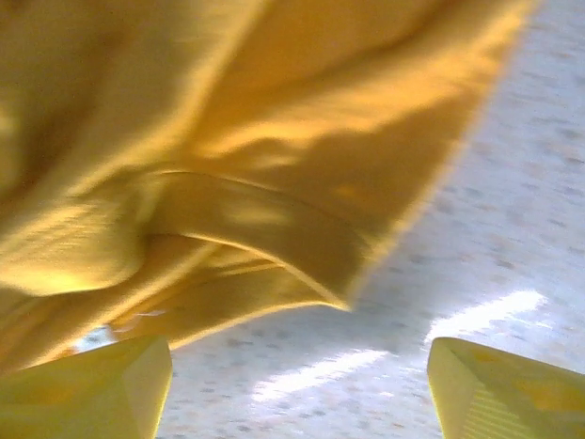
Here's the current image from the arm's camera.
[request] please estimate depth for pixel (400, 11)
In m, please.
[reply] roughly 0.109 meters
[request] Between pixel (207, 119) and pixel (268, 395), how far is it in m?
[reply] roughly 0.095 meters
[request] What's the z-distance of pixel (364, 307) from the camera in m?
[reply] roughly 0.122 meters
[request] Seen from the camera, which is farther off, pixel (32, 416) or pixel (268, 395)?
[reply] pixel (268, 395)
